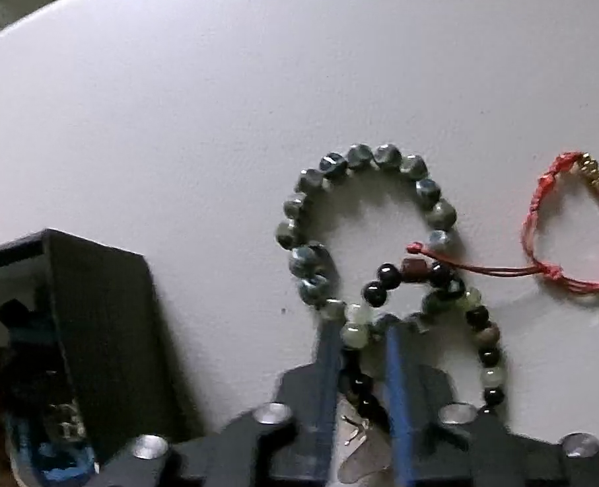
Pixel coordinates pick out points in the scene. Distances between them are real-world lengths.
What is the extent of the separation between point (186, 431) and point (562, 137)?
18.3cm

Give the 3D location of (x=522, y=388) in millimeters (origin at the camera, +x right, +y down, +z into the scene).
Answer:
(79, 54, 125)

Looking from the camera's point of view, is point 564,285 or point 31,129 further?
point 31,129

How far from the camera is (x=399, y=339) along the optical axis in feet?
0.349

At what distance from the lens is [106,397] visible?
90 mm

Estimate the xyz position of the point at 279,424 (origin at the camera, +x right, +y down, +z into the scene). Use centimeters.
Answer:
(-0.5, 3.6, 7.6)

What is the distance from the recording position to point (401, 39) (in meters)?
0.145

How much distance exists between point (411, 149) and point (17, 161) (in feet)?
0.562

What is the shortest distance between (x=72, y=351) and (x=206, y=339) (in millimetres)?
59

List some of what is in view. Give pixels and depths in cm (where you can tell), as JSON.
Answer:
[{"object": "red cord bracelet", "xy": [547, 227]}, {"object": "open black box", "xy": [101, 300], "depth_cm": 10.1}, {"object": "grey-green bead bracelet", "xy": [372, 158]}, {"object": "white table", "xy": [226, 88], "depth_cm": 14.7}]

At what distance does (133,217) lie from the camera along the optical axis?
144 millimetres

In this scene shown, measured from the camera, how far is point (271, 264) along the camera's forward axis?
138 millimetres

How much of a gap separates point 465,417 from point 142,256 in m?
0.117

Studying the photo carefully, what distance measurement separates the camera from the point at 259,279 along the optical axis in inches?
5.42

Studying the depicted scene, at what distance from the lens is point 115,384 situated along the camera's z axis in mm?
96

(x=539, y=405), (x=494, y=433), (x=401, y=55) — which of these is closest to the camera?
(x=494, y=433)

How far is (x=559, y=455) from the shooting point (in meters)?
0.059
